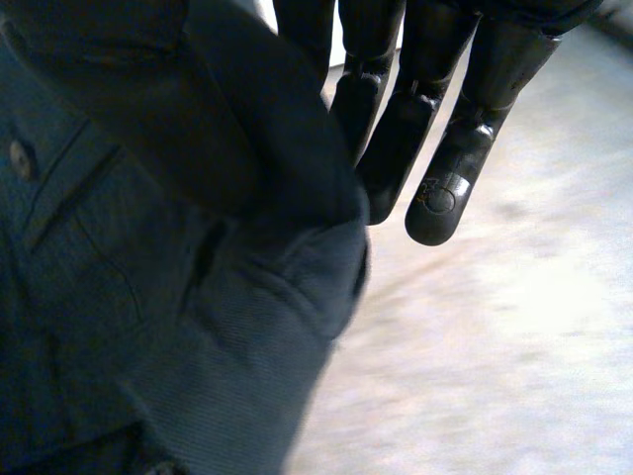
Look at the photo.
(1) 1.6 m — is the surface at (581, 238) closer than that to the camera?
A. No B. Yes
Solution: B
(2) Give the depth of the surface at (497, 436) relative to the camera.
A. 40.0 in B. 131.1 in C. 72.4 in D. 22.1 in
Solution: D
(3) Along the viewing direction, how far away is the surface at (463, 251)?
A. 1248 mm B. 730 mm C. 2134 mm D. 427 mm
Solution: B
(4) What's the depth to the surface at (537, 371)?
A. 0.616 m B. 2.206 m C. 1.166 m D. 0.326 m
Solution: A
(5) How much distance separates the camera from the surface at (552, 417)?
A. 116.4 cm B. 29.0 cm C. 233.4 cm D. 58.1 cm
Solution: D
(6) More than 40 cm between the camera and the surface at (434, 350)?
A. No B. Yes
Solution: B
